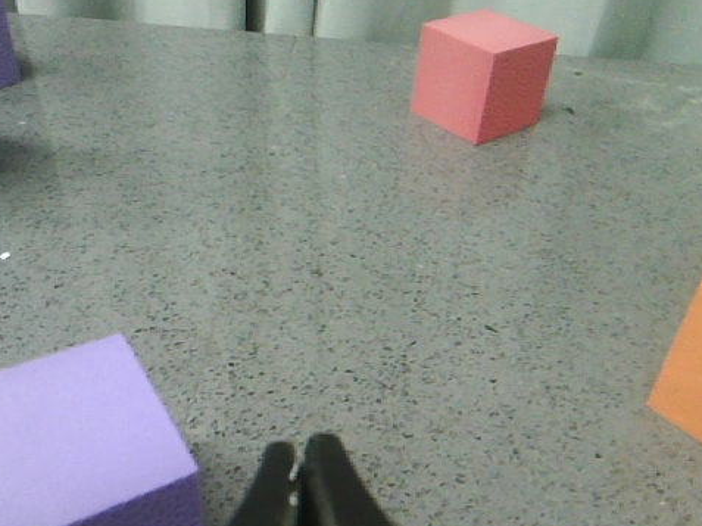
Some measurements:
(1) If the robot exchanged the positions of the pink cube at pixel 484,62 and the purple cube at pixel 59,470, would the purple cube at pixel 59,470 appear on the left or right of the pink cube at pixel 484,62?
Solution: Right.
(2) Would cropping away the right half of the photo leave the purple cube at pixel 59,470 in it?
Solution: Yes.
(3) When handing tools across in bottom-to-top image order, which of the purple cube at pixel 59,470 or the pink cube at pixel 484,62 passes over last?
Solution: The pink cube.
